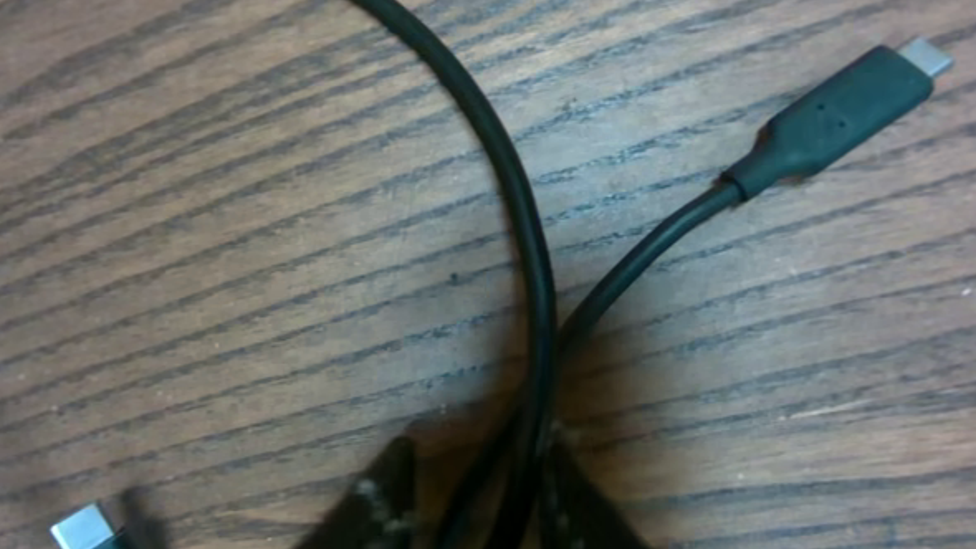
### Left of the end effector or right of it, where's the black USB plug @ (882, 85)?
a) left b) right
b

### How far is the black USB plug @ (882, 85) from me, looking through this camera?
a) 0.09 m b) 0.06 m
a

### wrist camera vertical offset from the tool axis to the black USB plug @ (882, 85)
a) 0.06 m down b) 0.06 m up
b

